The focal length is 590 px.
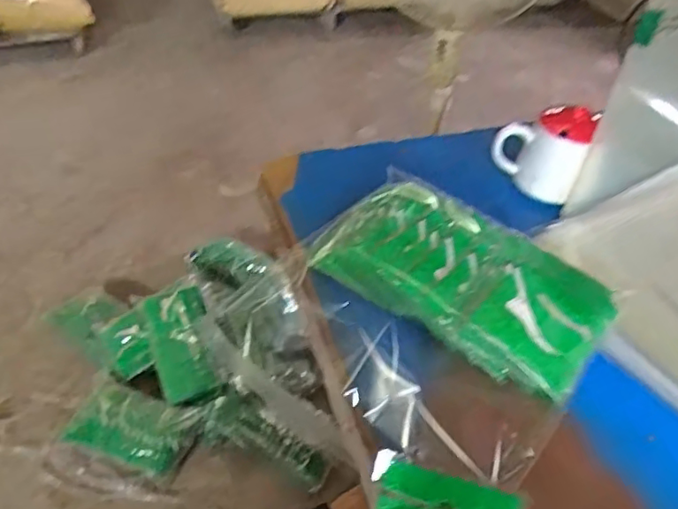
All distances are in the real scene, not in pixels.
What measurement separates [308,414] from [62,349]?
3.592 ft

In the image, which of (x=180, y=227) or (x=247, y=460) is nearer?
(x=247, y=460)

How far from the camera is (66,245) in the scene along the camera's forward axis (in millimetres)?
1769

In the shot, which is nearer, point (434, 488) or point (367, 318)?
point (434, 488)

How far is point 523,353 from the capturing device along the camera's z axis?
0.516 m

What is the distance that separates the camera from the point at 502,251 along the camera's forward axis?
1.909ft

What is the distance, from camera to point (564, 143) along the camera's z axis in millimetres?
665

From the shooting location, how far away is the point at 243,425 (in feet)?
3.999

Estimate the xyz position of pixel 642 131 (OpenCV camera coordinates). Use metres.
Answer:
(0.336, -0.137, 0.648)

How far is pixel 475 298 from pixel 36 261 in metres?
1.520

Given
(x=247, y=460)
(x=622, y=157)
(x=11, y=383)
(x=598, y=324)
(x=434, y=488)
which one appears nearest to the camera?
(x=434, y=488)

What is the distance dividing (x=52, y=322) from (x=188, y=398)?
432mm

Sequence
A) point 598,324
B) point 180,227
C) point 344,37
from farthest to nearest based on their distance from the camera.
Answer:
point 344,37
point 180,227
point 598,324

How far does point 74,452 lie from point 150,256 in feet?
2.024

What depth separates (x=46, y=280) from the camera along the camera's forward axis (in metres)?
1.629

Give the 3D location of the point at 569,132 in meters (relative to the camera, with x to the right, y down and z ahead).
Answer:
(0.258, -0.137, 0.653)

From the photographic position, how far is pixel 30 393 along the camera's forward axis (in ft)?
4.518

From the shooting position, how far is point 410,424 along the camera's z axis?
492 mm

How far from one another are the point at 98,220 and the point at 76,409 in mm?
708

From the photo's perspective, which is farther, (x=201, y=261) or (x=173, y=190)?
(x=173, y=190)

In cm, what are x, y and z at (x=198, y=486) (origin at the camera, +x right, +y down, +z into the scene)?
(-28.6, 47.2, 119.1)

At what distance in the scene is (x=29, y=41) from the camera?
238.3 cm

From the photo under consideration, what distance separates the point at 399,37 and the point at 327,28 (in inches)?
12.19
